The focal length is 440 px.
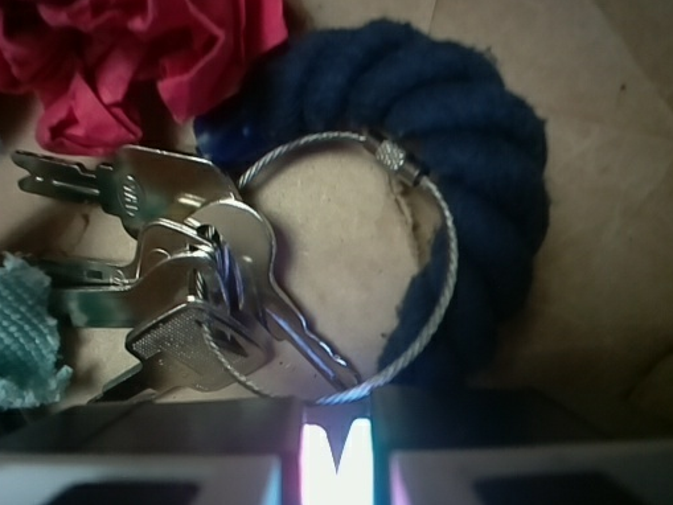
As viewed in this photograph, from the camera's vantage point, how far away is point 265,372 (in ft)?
0.298

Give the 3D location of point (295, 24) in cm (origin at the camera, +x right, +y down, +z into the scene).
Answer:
(-0.9, -4.8, 9.1)

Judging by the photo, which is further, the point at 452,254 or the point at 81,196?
the point at 81,196

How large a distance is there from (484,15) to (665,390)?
0.268 ft

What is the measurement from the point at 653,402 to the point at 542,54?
0.071 meters

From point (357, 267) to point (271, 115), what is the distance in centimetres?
3.4

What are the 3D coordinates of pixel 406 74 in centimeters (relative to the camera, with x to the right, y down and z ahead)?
(1.2, -2.9, 7.3)

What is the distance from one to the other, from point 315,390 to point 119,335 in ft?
0.150

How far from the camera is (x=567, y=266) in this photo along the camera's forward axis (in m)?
0.086

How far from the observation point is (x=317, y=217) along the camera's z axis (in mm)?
91

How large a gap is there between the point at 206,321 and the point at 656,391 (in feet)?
0.294

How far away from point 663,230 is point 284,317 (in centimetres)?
7.7

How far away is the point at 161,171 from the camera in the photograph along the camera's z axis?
0.088 m

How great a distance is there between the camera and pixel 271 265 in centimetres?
9.0

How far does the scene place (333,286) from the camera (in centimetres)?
9.1

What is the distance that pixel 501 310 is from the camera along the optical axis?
7.7 centimetres

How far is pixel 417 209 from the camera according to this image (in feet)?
0.289

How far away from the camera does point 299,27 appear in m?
0.091

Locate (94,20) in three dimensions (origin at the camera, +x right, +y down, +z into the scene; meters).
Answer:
(-0.039, -0.037, 0.067)

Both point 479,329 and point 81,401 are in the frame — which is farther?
point 81,401
